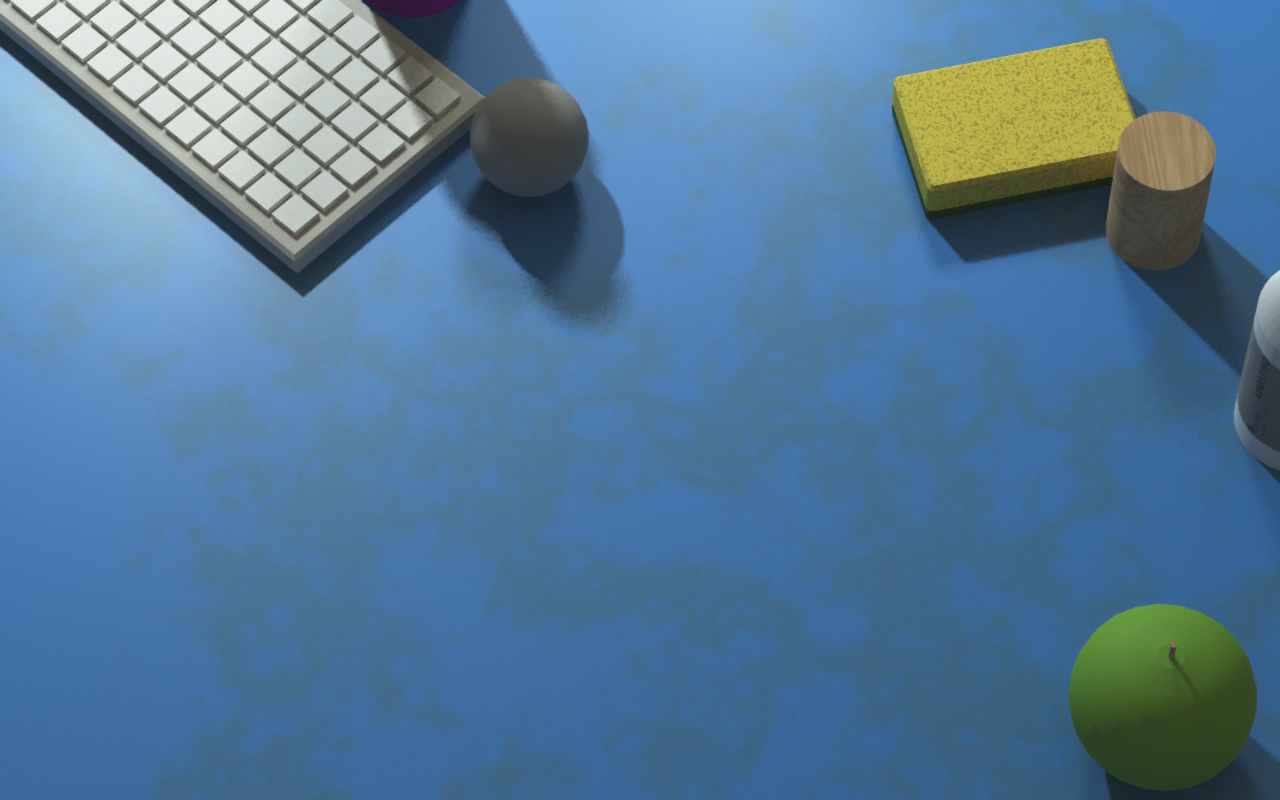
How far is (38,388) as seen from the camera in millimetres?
1681

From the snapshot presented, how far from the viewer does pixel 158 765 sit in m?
1.575

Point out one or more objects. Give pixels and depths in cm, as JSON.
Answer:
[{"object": "sponge", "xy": [1012, 127], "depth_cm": 171.5}]

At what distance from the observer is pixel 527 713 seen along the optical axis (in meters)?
1.584

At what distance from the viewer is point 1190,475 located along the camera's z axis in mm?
1641

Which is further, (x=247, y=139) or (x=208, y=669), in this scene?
(x=247, y=139)

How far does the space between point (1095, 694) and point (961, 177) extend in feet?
0.975

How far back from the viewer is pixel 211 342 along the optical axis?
1692 millimetres

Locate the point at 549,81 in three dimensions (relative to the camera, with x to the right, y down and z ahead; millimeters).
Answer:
(-43, -152, 1713)

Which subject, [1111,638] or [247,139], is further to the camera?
[247,139]

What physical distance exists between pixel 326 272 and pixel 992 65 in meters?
0.336

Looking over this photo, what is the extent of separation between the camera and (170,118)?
68.69 inches

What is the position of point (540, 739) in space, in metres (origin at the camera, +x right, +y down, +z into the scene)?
(-0.044, 0.149, 1.577)

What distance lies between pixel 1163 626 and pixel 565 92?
1.314 ft

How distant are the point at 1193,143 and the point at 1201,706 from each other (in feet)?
0.963

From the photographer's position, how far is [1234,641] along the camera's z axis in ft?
5.013

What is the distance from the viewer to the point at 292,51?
69.50 inches
